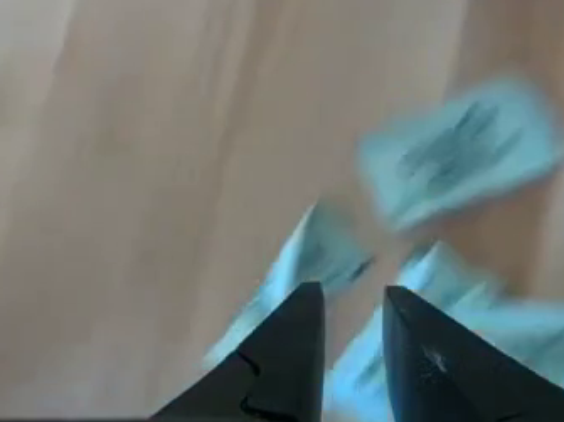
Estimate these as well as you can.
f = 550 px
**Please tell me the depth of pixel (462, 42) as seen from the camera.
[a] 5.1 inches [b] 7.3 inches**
[b] 7.3 inches

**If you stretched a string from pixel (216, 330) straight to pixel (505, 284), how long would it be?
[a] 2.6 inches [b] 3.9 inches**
[b] 3.9 inches

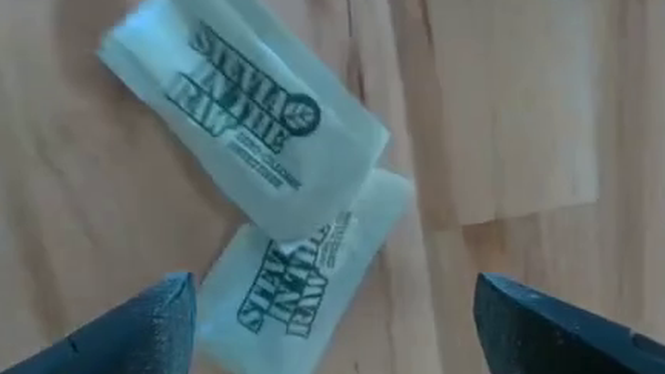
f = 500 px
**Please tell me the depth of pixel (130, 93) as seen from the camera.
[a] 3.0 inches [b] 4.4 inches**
[b] 4.4 inches

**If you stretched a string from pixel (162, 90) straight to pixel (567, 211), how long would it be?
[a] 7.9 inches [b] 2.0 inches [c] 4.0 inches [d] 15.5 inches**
[c] 4.0 inches

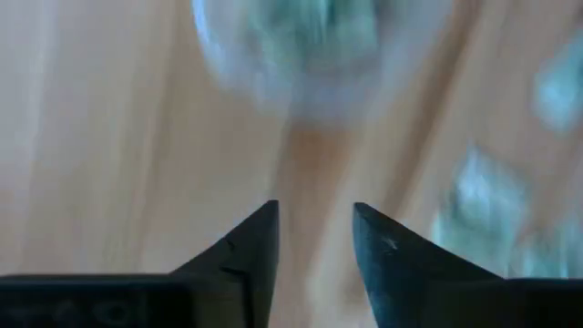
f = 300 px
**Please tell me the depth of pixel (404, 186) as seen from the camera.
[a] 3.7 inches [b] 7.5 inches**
[b] 7.5 inches

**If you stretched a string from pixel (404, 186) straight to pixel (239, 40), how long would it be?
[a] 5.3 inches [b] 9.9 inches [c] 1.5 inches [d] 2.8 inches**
[a] 5.3 inches

